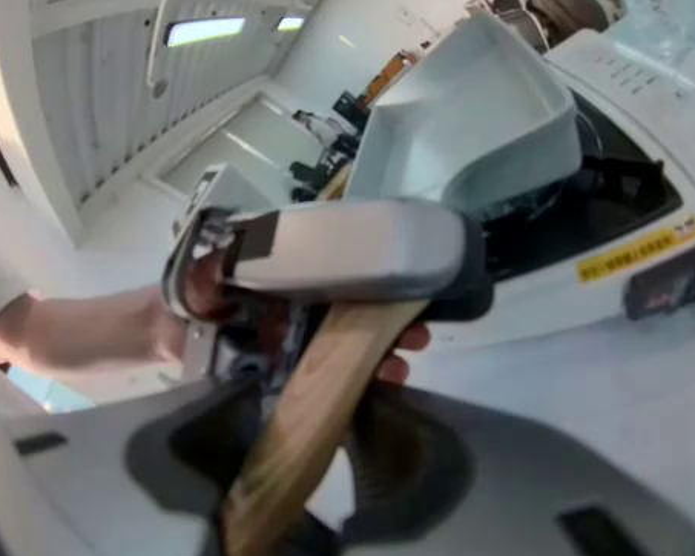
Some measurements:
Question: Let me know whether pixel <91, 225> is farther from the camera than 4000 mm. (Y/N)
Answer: N

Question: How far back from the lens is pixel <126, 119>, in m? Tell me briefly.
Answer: The range from the camera to pixel <126, 119> is 1.332 m.

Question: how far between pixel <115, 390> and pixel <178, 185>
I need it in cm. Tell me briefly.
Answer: From pixel <115, 390> to pixel <178, 185> it is 274.7 cm.

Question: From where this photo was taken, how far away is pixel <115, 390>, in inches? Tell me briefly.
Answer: Pixel <115, 390> appears at a camera distance of 57.3 in.

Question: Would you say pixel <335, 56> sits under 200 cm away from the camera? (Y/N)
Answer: N

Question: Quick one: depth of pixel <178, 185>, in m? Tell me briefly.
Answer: From the viewpoint of this photo, pixel <178, 185> is 2.551 m away.

